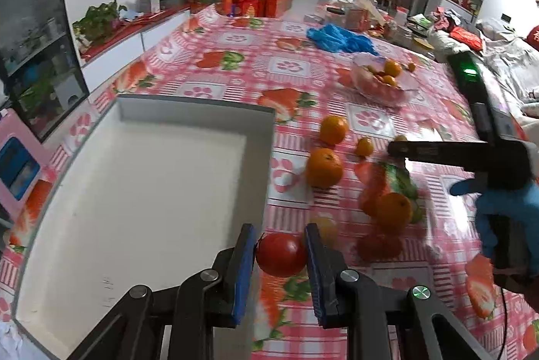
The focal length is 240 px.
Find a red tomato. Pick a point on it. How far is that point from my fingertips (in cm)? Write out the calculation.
Where the fingertips would meet: at (279, 231), depth ≈ 13.1 cm
Red tomato: at (280, 254), depth ≈ 10.7 cm
Forward = object depth - fingertip depth = 10.7 - 13.1 = -2.4 cm
Right of the fingertips ≈ 0.1 cm
Down from the fingertips ≈ 0.5 cm
Straight-line distance = sqrt(forward^2 + right^2 + down^2) = sqrt((-2.4)^2 + 0.1^2 + 0.5^2) = 2.5 cm
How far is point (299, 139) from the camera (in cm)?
27.8
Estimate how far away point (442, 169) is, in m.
0.277
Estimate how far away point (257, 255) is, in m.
0.112
